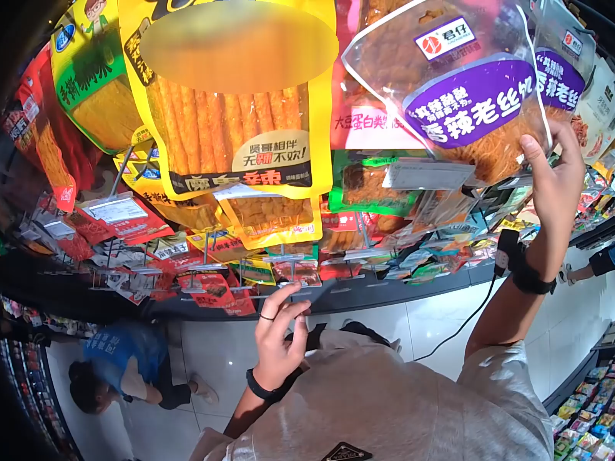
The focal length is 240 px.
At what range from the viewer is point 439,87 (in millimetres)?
143

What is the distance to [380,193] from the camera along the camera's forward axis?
1.327ft

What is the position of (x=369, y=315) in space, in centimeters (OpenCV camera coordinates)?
(40.5, 57.3, 147.8)

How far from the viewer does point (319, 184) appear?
0.638 feet

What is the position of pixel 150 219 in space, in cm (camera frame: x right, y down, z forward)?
(-33.8, -2.5, 42.5)

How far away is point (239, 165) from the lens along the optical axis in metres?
0.17

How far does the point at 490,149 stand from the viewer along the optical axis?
6.86 inches

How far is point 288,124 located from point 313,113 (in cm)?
1.9

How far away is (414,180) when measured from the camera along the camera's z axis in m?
0.22

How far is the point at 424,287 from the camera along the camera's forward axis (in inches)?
48.85

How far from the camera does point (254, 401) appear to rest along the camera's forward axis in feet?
1.01

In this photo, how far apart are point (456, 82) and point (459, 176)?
109 millimetres

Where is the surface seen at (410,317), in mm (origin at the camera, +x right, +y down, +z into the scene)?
(698, 606, 1440)

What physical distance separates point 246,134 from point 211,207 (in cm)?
27.3

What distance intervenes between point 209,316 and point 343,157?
4.896ft

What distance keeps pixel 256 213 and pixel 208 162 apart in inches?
9.49

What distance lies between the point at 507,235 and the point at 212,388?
1.70 meters

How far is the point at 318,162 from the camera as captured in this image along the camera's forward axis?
0.595ft
